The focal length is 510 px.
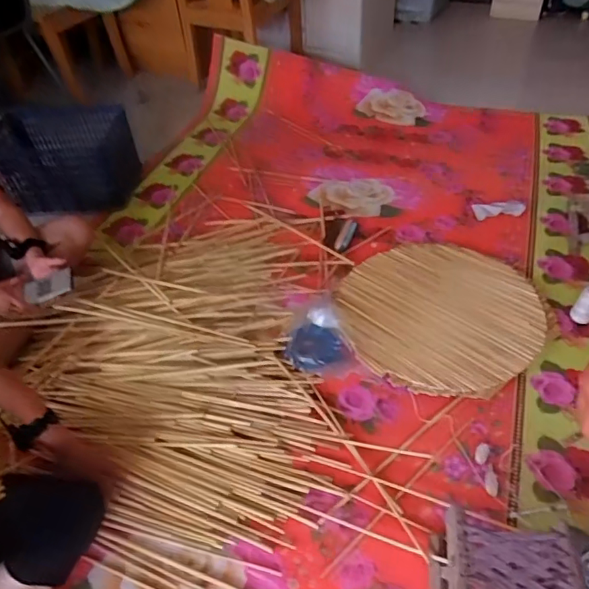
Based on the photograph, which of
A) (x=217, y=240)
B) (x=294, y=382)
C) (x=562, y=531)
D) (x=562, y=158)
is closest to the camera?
(x=562, y=531)

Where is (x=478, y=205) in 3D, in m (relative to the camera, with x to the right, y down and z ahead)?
(0.606, -0.293, 1.665)

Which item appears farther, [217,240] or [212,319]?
[217,240]

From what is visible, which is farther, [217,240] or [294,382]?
[217,240]

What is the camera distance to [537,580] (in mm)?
863

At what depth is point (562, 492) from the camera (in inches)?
43.35

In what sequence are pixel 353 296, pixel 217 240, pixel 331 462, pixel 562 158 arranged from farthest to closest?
pixel 562 158 → pixel 217 240 → pixel 353 296 → pixel 331 462

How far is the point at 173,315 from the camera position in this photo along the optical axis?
4.615 ft

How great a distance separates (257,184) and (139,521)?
115.7 centimetres

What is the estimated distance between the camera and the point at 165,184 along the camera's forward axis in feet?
6.083

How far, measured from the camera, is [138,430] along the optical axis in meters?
1.221

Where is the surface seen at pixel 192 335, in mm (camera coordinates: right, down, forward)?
(-275, 111, 1371)

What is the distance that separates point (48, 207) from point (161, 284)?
0.650 metres

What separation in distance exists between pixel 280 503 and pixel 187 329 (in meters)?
0.523

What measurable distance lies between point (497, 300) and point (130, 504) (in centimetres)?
104.4

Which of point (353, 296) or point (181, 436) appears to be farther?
point (353, 296)

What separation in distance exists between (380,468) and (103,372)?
28.85 inches

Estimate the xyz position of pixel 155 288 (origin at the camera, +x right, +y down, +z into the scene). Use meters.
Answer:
(-0.397, -0.018, 1.451)

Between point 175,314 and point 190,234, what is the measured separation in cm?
35.1

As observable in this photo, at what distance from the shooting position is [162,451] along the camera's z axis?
1.188 metres

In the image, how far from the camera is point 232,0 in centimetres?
204.1

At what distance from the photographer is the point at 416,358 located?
1.252 m

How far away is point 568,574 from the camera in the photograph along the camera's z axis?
0.861 meters
